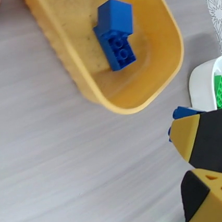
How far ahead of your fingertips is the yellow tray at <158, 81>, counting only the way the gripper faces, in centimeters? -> ~18.5cm
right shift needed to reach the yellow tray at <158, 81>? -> yes
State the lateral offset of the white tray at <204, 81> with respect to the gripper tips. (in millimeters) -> 208mm right
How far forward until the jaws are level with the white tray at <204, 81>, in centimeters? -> ~23.4cm
